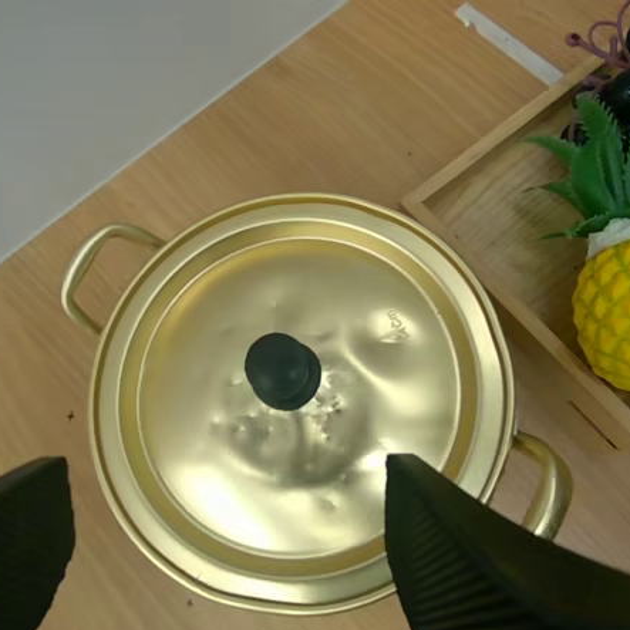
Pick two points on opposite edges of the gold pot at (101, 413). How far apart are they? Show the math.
Physical size ≈ 17.0 cm
Opposite edges: (138, 548), (453, 252)
Size in the image = √((453 - 138)² + (548 - 252)²) = 432 px
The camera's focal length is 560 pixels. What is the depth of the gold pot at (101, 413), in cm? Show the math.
Distance = focal length × physical size / size in the image = 560 × 17.0 / 432 = 22.0 cm
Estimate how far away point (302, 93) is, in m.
0.35
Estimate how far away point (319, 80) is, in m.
0.35
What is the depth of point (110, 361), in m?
0.24
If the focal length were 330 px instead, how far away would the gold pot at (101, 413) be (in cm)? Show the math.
Distance = focal length × physical size / size in the image = 330 × 17.0 / 432 = 13.0 cm
